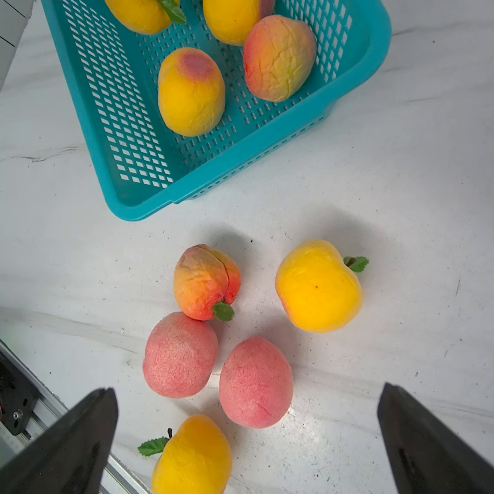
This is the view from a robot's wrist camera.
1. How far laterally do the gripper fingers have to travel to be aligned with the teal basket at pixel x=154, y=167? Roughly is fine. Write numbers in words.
eleven centimetres left
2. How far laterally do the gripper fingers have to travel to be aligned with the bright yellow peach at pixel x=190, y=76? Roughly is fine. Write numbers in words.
six centimetres left
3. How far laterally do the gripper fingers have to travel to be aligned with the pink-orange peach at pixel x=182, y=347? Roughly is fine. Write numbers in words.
six centimetres left
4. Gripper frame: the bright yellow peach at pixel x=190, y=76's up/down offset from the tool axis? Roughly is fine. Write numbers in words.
eleven centimetres up
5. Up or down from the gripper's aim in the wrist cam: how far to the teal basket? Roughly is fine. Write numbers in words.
two centimetres up
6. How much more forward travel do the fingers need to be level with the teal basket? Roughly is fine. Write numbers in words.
twenty-six centimetres
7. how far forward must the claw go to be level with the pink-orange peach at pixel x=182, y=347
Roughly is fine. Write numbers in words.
thirteen centimetres
